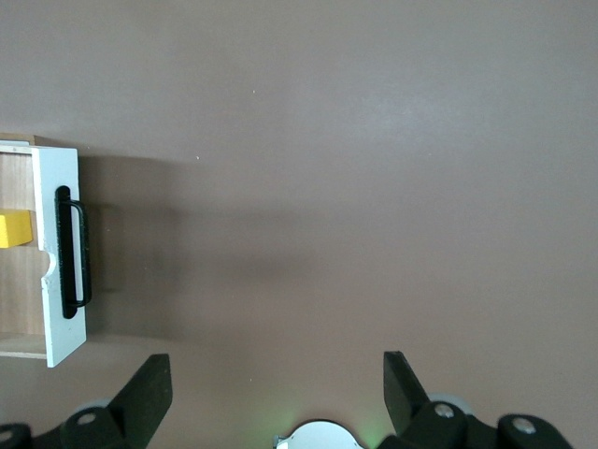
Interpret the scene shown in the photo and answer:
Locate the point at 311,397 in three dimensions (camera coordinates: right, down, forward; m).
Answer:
(0.020, 0.338, 0.713)

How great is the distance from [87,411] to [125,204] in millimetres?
629

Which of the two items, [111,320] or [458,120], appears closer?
[458,120]

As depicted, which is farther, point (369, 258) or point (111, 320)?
point (111, 320)

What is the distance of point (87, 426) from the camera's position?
99 millimetres

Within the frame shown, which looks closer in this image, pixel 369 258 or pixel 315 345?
pixel 369 258

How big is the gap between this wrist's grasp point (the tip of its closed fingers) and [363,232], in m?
0.489

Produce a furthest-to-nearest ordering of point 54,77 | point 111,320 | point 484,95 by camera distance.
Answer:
point 111,320
point 54,77
point 484,95

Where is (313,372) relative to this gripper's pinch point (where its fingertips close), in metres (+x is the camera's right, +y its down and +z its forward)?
(0.035, 0.225, 0.537)

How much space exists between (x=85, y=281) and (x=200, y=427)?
411mm

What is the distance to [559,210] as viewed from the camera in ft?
1.957

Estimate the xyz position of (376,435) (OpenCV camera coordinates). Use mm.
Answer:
(149, 418, 717)

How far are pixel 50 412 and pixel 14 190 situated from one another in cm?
52.9

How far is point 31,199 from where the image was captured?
0.551 metres

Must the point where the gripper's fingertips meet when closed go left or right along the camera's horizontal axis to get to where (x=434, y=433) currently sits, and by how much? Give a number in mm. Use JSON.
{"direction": "right", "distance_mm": 46}

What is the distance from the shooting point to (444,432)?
0.094 meters

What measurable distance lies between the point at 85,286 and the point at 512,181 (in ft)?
2.315

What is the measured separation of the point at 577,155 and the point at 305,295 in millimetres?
509

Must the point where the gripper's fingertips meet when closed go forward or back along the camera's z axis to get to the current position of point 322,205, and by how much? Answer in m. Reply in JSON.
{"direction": "forward", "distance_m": 0.469}

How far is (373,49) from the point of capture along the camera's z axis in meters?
0.574

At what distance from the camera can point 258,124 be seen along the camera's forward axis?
0.615 metres

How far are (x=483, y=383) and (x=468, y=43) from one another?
597 millimetres

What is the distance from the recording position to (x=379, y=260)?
0.643m

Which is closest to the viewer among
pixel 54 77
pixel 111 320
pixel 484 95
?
pixel 484 95

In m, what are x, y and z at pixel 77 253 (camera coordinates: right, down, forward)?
(-0.338, 0.042, 0.541)

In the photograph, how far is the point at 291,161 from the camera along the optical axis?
24.50 inches

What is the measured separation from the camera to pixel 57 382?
30.09 inches
